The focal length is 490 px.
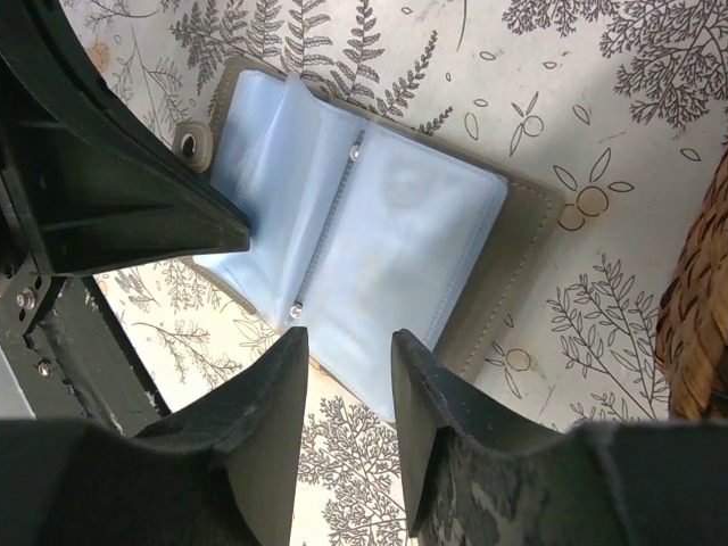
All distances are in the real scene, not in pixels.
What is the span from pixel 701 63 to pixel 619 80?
21 millimetres

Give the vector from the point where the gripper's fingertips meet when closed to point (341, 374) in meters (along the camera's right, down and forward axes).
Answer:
(-0.005, 0.022, 0.055)

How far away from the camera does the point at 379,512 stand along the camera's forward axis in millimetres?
209

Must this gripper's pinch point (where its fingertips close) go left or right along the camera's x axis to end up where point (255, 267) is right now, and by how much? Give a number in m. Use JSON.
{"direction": "left", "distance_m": 0.043}

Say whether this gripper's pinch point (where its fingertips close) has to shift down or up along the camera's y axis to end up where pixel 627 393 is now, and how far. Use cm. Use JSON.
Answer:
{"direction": "down", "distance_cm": 1.8}

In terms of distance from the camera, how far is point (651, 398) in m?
0.155

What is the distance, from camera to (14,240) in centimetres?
17.7

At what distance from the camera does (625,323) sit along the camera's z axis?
15.7 centimetres

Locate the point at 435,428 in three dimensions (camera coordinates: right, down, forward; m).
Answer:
(0.011, 0.024, 0.075)

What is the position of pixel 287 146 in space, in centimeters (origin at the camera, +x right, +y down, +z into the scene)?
(-3.2, -5.2, 20.1)

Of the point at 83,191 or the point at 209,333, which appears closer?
the point at 83,191

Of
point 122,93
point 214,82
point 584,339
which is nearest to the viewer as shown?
point 584,339

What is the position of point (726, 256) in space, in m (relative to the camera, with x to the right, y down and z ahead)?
(0.061, -0.003, 0.083)

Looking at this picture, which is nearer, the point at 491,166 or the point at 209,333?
the point at 491,166

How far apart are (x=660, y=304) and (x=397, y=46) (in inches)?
5.00

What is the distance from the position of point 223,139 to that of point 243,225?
4.5cm

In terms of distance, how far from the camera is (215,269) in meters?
0.236

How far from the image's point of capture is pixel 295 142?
0.200 m

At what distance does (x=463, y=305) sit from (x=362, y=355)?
45mm

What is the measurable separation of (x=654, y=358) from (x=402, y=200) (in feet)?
0.312

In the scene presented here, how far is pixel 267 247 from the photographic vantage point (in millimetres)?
210

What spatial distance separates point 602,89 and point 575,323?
0.244 feet

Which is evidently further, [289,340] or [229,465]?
[289,340]

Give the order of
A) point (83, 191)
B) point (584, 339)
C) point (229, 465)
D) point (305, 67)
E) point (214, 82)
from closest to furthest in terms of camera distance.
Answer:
point (229, 465), point (584, 339), point (83, 191), point (305, 67), point (214, 82)

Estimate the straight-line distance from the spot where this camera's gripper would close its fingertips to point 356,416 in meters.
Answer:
0.074

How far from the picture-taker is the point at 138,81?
0.856ft

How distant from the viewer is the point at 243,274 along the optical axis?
0.718 ft
